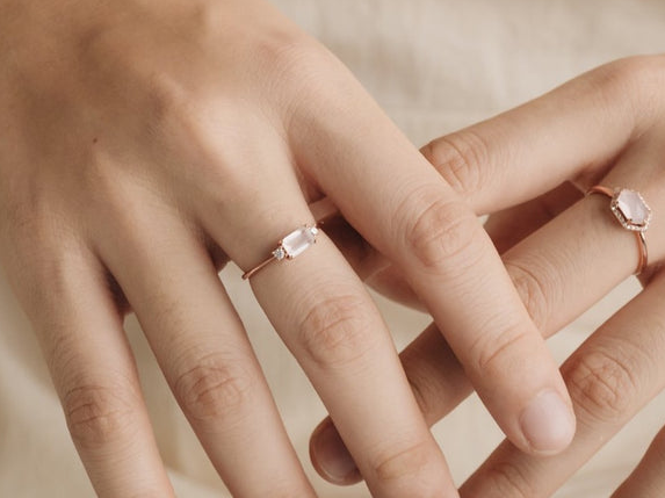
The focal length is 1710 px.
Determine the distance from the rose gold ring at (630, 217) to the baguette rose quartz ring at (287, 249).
The straight-line distance between the rose gold ring at (630, 217) and the baguette rose quartz ring at (287, 249) is 7.2 cm.
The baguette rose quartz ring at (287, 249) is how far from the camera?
The depth of the baguette rose quartz ring at (287, 249) is 31.5 cm.
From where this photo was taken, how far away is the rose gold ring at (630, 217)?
From the lens, the rose gold ring at (630, 217) is about 34.2 cm away.
